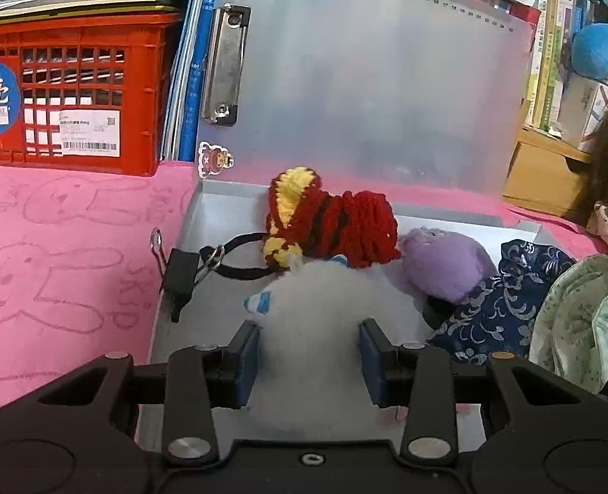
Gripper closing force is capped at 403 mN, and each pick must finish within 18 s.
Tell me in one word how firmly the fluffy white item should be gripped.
Gently
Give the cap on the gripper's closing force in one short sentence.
The closing force is capped at 403 mN.
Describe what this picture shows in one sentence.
A black gripper is positioned around a fluffy white object in an open grey case that also holds a red and yellow knitted item, a purple fuzzy ball and patterned fabric, all on a pink surface.
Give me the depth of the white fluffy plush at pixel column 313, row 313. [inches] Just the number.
5.8
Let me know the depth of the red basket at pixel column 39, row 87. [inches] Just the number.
11.2
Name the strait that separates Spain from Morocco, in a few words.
The Strait of Gibraltar
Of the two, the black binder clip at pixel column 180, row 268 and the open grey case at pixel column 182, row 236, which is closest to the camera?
black binder clip
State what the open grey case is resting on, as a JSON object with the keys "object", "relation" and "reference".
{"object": "open grey case", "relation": "on", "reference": "pink cloth"}
